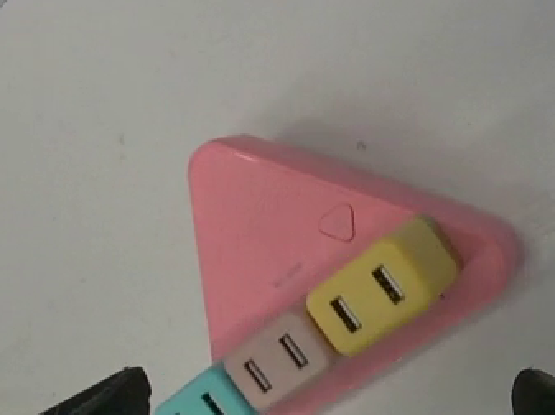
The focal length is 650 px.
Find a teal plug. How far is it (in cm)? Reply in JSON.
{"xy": [208, 412], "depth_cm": 23.9}
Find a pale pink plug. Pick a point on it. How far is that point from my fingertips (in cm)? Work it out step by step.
Where the fingertips would meet: pixel (329, 384), depth ≈ 14.9 cm
Pale pink plug: pixel (287, 354), depth ≈ 21.9 cm
Ahead = object depth − fingertip depth = 21.9 − 14.9 = 7.0 cm
Right of the fingertips ≈ -1.5 cm
Down from the fingertips ≈ -0.2 cm
Total distance = √(ahead² + right² + down²) = √(7.0² + (-1.5)² + (-0.2)²) = 7.2 cm
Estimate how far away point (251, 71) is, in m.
0.301
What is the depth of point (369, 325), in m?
0.205
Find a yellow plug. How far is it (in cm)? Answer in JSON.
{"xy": [409, 267], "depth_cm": 19.5}
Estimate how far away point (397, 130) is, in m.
0.272
